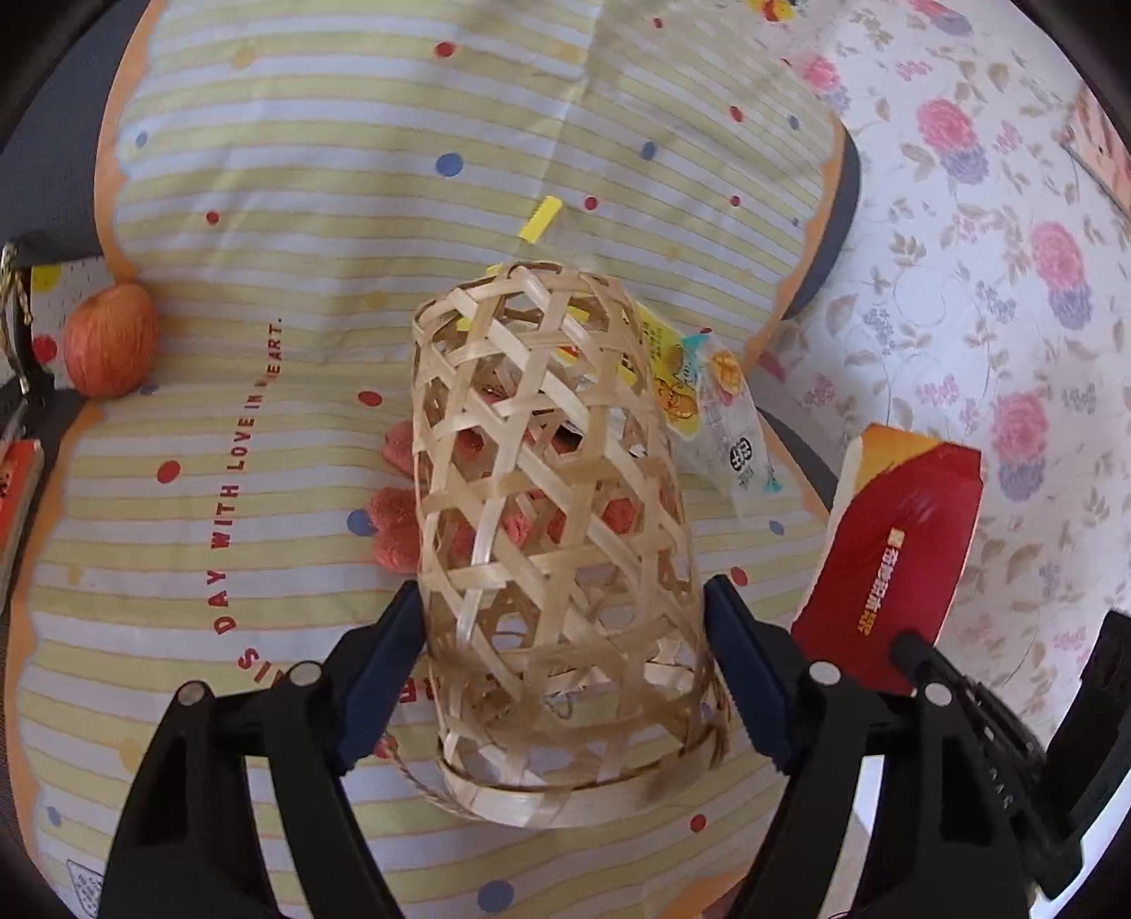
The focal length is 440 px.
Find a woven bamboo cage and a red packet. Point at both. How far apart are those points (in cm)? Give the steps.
Woven bamboo cage: pixel (618, 662), depth ≈ 8.7 cm
Red packet: pixel (909, 493), depth ≈ 15.7 cm
Difference across the image ≈ 15.3 cm
Depth difference = 15.7 - 8.7 = 7.0 cm
Straight-line distance = √(difference across the image² + depth difference²) = √(15.3² + 7.0²) = 16.8 cm
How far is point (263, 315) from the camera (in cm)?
21.7
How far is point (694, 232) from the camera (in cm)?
29.8
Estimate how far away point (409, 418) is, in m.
0.243
